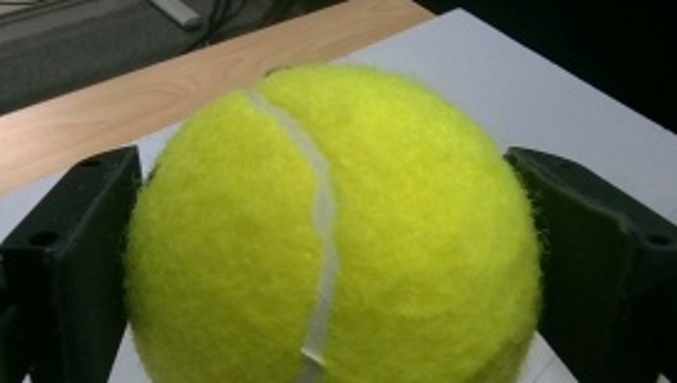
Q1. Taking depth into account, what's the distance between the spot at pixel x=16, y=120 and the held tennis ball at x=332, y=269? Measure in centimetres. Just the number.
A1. 43.0

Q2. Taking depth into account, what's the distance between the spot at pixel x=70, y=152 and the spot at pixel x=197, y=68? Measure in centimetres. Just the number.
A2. 15.8

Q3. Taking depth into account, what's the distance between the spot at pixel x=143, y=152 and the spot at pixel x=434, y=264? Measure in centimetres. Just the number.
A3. 34.7

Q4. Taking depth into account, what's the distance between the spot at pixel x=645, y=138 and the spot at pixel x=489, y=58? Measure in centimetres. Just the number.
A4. 16.7

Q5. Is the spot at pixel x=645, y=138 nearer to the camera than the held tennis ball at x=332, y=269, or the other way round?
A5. held tennis ball at x=332, y=269

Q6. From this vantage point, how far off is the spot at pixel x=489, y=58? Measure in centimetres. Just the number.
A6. 59.1

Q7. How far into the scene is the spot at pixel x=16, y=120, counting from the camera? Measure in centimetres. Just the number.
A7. 41.0

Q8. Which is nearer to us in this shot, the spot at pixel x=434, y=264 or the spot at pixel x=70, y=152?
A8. spot at pixel x=434, y=264

